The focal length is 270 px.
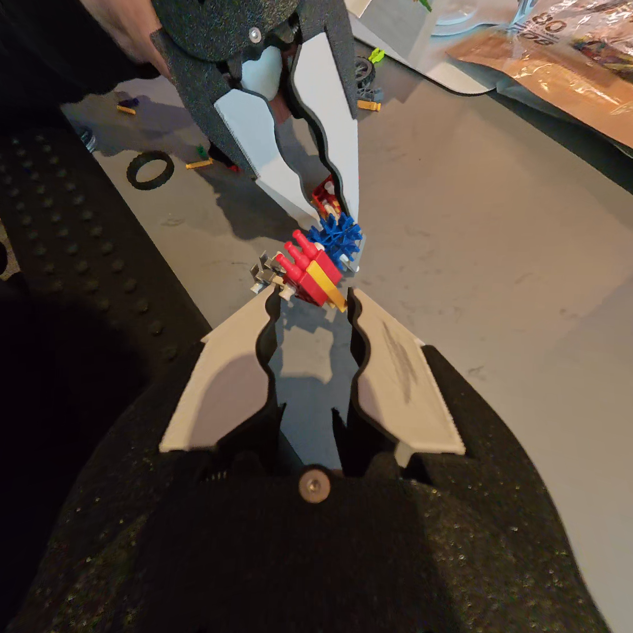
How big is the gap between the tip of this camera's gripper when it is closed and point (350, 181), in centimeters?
7.9

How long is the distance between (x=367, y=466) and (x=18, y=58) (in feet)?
1.256

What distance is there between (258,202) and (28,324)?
0.644 ft

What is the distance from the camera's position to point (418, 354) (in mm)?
89

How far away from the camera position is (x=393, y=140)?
243 mm

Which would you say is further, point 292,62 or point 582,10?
point 582,10

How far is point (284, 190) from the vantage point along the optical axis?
16.6 cm

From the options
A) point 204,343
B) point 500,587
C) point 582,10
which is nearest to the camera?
point 500,587

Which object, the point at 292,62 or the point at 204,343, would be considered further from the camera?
the point at 292,62

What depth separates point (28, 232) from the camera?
0.227 metres

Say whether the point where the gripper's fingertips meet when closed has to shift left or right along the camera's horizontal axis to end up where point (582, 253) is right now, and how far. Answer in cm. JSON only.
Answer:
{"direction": "right", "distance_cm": 18.7}

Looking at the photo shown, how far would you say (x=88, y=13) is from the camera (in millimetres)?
176

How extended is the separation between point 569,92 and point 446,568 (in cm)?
32.8

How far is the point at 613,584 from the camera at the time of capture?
0.129 m

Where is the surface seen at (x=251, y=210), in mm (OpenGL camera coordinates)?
(-57, 94, -235)

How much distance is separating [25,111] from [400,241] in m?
0.375

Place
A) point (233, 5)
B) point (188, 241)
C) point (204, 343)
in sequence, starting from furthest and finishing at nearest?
point (188, 241) > point (233, 5) > point (204, 343)

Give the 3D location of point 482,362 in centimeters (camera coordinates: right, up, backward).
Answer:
(10.7, -2.9, -17.0)

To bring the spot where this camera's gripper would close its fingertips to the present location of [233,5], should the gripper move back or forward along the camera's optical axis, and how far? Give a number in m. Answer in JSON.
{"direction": "back", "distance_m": 0.032}

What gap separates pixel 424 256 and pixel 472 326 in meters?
0.062

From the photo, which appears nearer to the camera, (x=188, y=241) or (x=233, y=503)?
(x=233, y=503)

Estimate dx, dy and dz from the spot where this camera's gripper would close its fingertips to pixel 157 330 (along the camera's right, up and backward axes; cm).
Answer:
(-10.8, -2.5, -2.7)

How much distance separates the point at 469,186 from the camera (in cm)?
21.7

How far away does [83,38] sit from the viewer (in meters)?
0.187

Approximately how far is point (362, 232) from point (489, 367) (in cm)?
13.2

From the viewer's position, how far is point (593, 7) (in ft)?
0.874

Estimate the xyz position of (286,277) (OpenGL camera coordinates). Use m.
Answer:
(-0.014, 0.018, -0.124)
